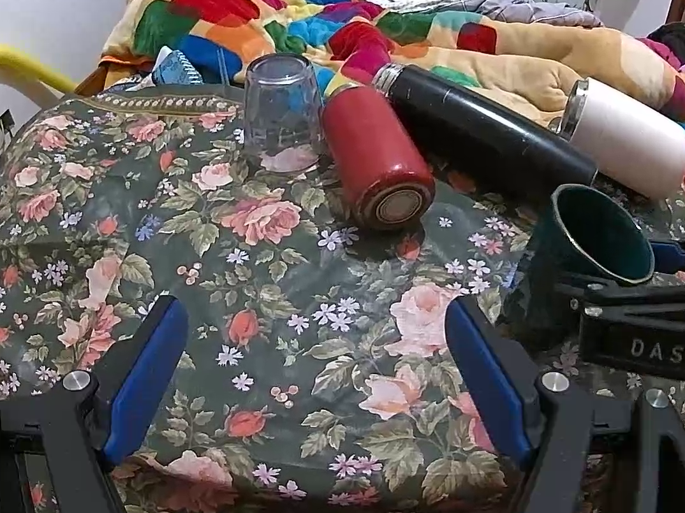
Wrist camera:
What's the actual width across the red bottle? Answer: It measures about 57 mm.
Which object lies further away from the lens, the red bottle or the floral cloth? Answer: The red bottle, by depth.
